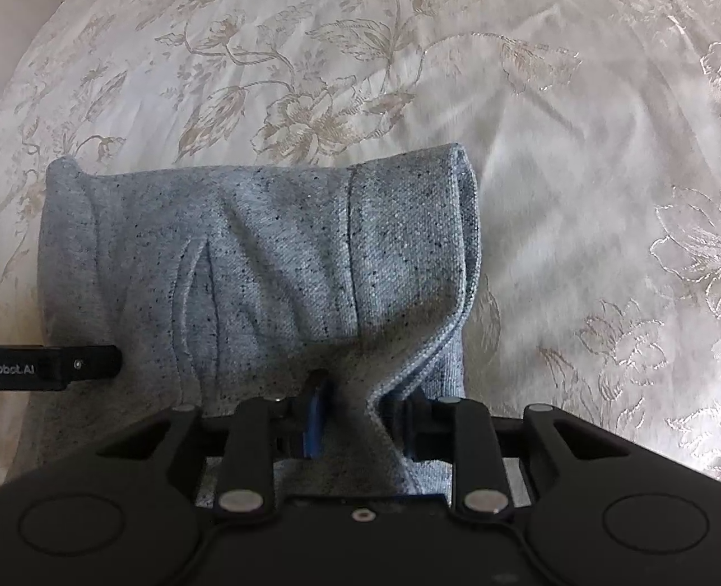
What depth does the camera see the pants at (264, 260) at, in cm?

15.6

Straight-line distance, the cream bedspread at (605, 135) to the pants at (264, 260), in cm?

15.5

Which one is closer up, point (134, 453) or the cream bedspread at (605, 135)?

point (134, 453)

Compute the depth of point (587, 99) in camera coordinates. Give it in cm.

16.1

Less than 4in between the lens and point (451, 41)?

no

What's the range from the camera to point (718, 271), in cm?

12.2

